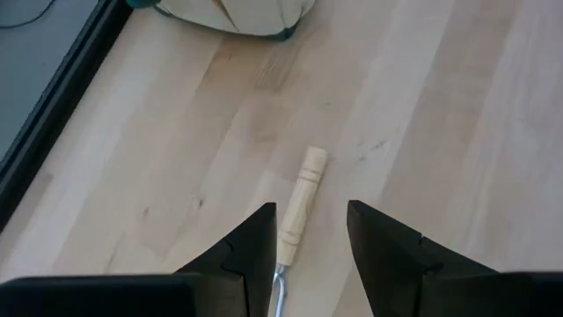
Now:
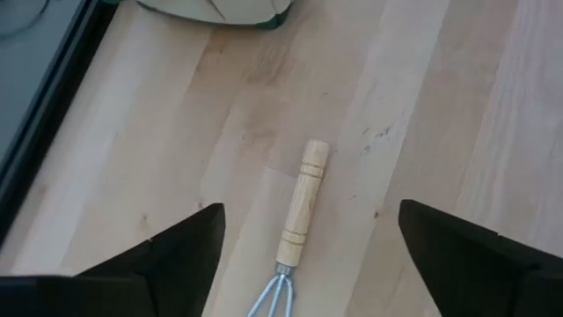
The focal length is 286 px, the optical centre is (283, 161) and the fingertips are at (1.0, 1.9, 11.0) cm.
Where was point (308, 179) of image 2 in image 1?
[306, 183]
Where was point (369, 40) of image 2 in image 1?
[370, 57]
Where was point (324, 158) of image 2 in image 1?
[322, 164]
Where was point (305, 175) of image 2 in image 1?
[304, 180]
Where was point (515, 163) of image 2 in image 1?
[500, 177]
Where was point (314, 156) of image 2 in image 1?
[313, 162]
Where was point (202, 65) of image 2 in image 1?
[211, 71]
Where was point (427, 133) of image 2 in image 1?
[419, 147]
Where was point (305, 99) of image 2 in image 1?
[308, 107]
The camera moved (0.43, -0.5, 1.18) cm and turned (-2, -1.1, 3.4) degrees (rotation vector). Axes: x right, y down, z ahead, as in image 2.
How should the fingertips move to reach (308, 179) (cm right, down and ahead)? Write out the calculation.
Match in image 1: (306, 183)
Lens distortion: small
Without the rotation = (306, 183) rotated by (2, 1.1, -3.4) degrees = (312, 171)
Disparity in y = 171 - 179 = -8 px, too small to triangulate
Estimated depth: about 20.7 cm
Right of the camera = (x - centre x) * depth / focal length = (308 - 283) * 20.7 / 286 = 1.8 cm
Down from the camera = (y - centre y) * depth / focal length = (179 - 161) * 20.7 / 286 = 1.3 cm
From the fingertips = (right, down, depth) - fingertips = (1.8, 1.3, 20.7) - (1.0, 1.9, 11.0) = (0.8, -0.6, 9.7) cm
Is that point where the fingertips would close? no
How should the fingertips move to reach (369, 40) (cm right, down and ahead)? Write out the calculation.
Match in image 1: (370, 57)
Lens distortion: small
Without the rotation = (370, 57) rotated by (2, 1.1, -3.4) degrees = (371, 40)
Disparity in x = 371 - 369 = 2 px, too small to triangulate
Estimated depth: about 23.3 cm
Right of the camera = (x - centre x) * depth / focal length = (369 - 283) * 23.3 / 286 = 7.0 cm
Down from the camera = (y - centre y) * depth / focal length = (40 - 161) * 23.3 / 286 = -9.9 cm
From the fingertips = (right, down, depth) - fingertips = (7.0, -9.9, 23.3) - (1.0, 1.9, 11.0) = (6.0, -11.8, 12.3) cm
Is that point where the fingertips would close? no
